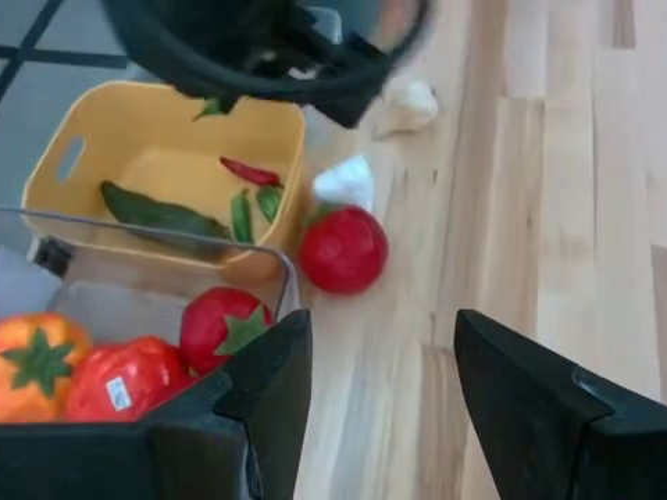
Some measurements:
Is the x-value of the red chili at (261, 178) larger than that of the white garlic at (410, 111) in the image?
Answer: no
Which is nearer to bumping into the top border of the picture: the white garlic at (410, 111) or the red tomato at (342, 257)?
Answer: the white garlic
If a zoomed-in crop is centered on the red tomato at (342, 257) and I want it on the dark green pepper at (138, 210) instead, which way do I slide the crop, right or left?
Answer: left
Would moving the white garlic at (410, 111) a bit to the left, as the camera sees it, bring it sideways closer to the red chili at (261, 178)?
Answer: yes
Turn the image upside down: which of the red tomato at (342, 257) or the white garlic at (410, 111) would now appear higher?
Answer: the red tomato
